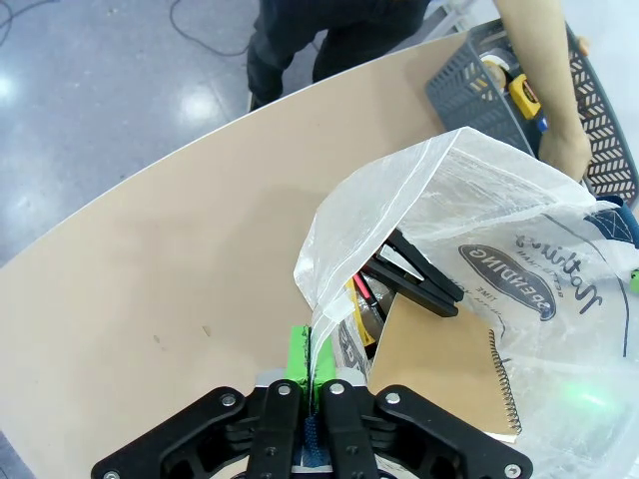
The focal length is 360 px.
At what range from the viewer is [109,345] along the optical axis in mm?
358

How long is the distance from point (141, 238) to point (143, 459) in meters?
0.341

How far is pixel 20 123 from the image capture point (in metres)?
1.122

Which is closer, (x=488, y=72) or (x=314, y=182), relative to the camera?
(x=488, y=72)

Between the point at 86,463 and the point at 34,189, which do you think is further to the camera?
the point at 34,189

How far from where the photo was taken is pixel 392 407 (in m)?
0.094

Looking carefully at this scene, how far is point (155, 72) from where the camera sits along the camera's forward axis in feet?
4.117

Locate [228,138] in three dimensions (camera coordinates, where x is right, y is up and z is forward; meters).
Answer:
(-0.102, 0.120, 0.387)

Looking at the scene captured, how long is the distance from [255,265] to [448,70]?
300 millimetres

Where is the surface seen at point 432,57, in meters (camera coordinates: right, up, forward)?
(0.157, 0.258, 0.437)

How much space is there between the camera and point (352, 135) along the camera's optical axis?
1.361ft

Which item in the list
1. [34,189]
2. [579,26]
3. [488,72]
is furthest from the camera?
[34,189]

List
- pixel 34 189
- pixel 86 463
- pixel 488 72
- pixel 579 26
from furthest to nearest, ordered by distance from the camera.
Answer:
pixel 34 189 > pixel 579 26 > pixel 86 463 > pixel 488 72

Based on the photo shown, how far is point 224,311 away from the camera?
0.386 m

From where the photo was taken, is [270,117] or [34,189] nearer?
[270,117]

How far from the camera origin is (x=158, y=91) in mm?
1259

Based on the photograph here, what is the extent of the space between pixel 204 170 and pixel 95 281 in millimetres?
180

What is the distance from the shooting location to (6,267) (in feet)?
1.079

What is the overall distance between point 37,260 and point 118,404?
0.648 feet

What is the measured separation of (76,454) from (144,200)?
1.144 ft

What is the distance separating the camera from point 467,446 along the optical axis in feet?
0.250

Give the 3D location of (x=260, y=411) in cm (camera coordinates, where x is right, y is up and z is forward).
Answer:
(-1.7, -4.8, 9.6)

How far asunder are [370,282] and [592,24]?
1298 mm
